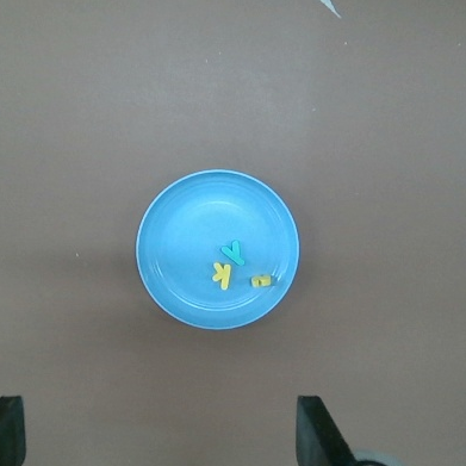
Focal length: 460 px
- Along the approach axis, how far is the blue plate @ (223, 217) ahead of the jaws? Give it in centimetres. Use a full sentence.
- Ignoring sideways offset, the blue plate @ (223, 217) is ahead of the fingertips along the gripper's pointing direction by 41.7 centimetres.
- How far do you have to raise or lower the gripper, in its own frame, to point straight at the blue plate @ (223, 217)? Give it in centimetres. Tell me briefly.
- Go 4.3 centimetres up.
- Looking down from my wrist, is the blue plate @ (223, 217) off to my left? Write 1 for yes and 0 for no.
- 0
